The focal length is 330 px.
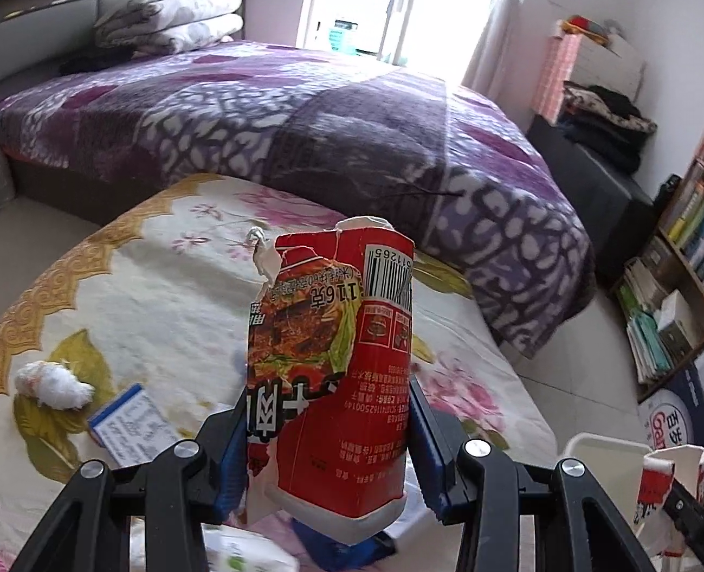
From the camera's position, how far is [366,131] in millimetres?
487

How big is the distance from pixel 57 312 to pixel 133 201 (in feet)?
1.342

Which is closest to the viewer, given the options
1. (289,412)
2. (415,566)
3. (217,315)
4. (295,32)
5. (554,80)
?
(289,412)

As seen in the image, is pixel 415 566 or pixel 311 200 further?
pixel 311 200

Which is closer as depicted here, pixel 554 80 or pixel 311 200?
pixel 311 200

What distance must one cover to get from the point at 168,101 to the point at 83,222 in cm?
48.5

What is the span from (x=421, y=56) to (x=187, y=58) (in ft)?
5.505

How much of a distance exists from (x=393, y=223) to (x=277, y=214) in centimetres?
16.5

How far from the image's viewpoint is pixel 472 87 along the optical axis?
6.054ft

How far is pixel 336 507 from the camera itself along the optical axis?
2.87 inches

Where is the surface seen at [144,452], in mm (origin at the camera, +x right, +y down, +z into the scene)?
(-146, 117, 182)

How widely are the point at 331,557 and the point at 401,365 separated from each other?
17.8 cm

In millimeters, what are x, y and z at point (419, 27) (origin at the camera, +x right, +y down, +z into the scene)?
(503, -1834, 1816)

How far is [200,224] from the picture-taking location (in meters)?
0.376

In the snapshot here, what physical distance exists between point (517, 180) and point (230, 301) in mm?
486

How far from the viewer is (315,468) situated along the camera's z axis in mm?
77

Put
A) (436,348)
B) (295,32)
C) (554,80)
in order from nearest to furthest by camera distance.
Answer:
(436,348), (554,80), (295,32)

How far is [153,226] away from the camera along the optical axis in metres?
0.359

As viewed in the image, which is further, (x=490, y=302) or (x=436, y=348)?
(x=490, y=302)

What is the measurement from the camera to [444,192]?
0.452 m

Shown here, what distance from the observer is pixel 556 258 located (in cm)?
43.7

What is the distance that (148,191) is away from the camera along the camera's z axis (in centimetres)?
54.7

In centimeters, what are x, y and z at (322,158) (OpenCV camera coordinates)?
(-4.1, -18.5, 45.9)
